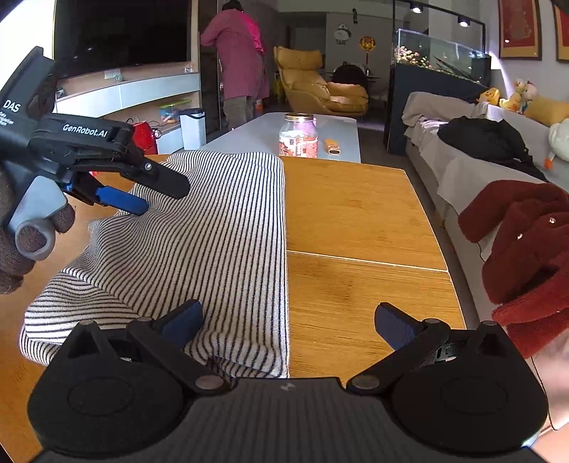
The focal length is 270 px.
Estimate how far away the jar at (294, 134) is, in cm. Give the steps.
Real size ≈ 11.3 cm
Opposite edges: (279, 133), (317, 136)
Apparent size = √((317 − 279)² + (136 − 133)²) = 38 px
Depth = focal length × real size / apparent size = 270 × 11.3 / 38 = 80.3 cm
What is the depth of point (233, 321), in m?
0.15
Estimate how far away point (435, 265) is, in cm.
22.2
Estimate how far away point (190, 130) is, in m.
2.19
